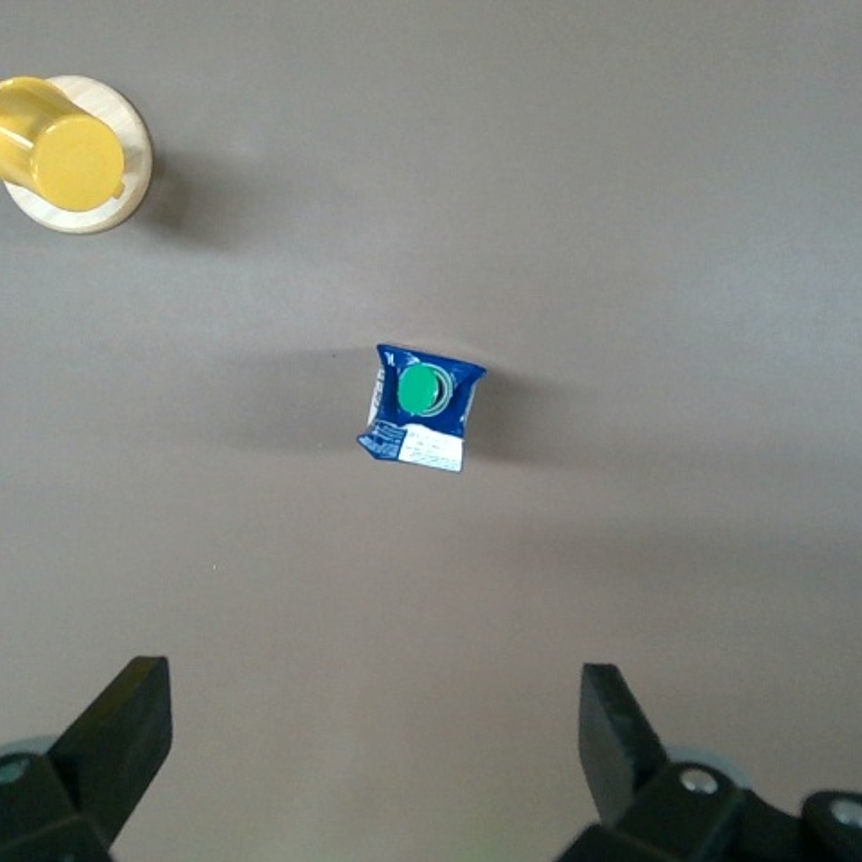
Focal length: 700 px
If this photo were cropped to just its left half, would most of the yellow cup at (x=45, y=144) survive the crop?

yes

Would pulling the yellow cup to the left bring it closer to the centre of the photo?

no

